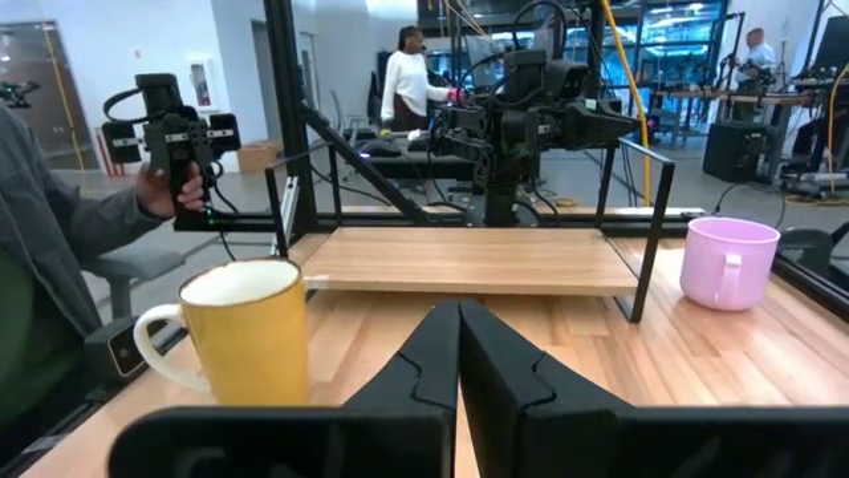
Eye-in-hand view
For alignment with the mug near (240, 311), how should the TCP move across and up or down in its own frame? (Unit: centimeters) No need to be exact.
left 14 cm, then down 10 cm
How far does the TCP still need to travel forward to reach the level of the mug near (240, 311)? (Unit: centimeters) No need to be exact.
~18 cm
